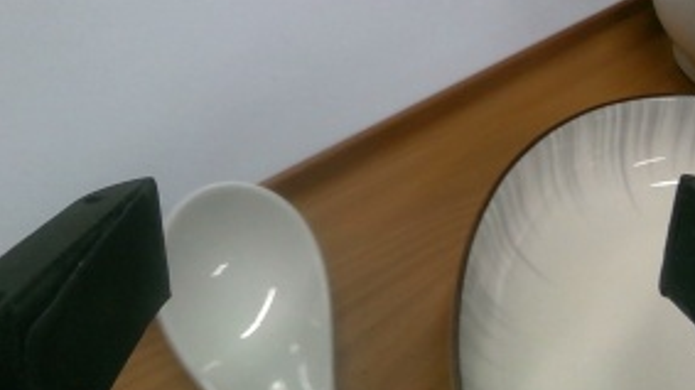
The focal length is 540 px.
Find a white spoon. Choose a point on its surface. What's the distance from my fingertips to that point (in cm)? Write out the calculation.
Where the fingertips would meet: pixel (406, 197), depth ≈ 11.4 cm
White spoon: pixel (251, 322), depth ≈ 13.3 cm
Ahead = object depth − fingertip depth = 13.3 − 11.4 = 1.9 cm
Right of the fingertips ≈ -3.7 cm
Down from the fingertips ≈ 3.3 cm
Straight-line distance = √(ahead² + right² + down²) = √(1.9² + (-3.7)² + 3.3²) = 5.3 cm
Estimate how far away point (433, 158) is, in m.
0.186
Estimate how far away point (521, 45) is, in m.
0.235
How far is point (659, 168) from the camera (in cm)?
17.2
